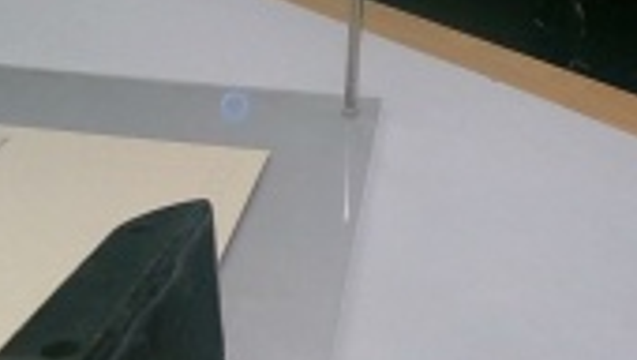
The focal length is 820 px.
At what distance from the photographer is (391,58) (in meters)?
0.49

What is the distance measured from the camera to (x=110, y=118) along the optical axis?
0.40m

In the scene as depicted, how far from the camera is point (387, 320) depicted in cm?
27.4

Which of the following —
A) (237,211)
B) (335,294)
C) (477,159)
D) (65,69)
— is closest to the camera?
(335,294)

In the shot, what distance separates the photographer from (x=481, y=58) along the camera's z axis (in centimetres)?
55.6

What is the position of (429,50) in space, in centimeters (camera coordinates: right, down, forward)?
(7.7, -8.9, 55.9)

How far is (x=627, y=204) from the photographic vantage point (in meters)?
0.35

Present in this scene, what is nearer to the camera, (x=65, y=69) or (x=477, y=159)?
(x=477, y=159)

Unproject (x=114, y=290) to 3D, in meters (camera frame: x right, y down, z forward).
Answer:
(-0.019, 0.011, 0.080)

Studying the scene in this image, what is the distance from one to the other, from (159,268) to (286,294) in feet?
0.66

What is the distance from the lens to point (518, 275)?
297 millimetres

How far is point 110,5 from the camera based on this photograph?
0.55 m

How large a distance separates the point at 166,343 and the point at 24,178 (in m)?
0.29

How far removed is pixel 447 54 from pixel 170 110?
0.728 ft

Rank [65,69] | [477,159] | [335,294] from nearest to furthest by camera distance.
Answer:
[335,294], [477,159], [65,69]

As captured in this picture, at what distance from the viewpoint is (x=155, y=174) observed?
35.6 cm

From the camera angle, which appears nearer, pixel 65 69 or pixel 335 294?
pixel 335 294

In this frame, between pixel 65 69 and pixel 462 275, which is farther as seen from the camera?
pixel 65 69

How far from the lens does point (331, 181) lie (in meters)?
0.35

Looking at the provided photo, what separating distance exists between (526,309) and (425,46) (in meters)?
0.31

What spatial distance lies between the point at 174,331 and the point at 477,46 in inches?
20.23

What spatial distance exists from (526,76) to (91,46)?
0.883 feet

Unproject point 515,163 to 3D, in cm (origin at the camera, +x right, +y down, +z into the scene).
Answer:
(9.3, -0.8, 37.8)
